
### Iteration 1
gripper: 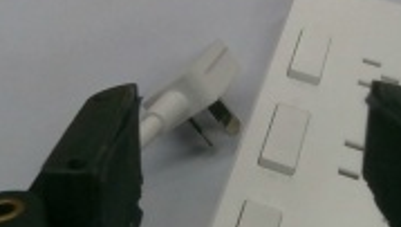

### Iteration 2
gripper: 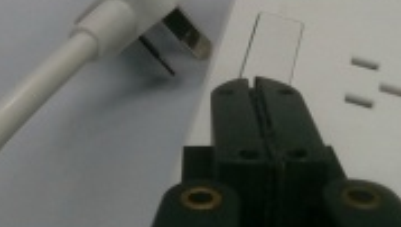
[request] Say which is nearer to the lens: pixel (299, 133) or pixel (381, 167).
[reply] pixel (299, 133)
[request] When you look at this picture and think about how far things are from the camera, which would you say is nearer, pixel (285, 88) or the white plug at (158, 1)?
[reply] pixel (285, 88)
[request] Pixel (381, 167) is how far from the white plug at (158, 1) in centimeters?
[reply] 7.4 centimeters
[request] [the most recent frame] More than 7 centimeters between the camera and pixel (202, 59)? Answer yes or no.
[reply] yes
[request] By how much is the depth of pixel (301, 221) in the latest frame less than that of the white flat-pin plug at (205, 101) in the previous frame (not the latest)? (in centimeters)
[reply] 10.9 centimeters
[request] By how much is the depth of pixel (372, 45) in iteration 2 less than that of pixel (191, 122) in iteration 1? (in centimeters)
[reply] 6.3 centimeters
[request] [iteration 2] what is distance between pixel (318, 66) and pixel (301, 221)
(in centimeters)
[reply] 6.9 centimeters
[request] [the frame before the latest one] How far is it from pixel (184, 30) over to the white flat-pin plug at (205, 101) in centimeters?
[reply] 7.5 centimeters
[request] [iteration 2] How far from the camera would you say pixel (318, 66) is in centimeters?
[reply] 13.8 centimeters
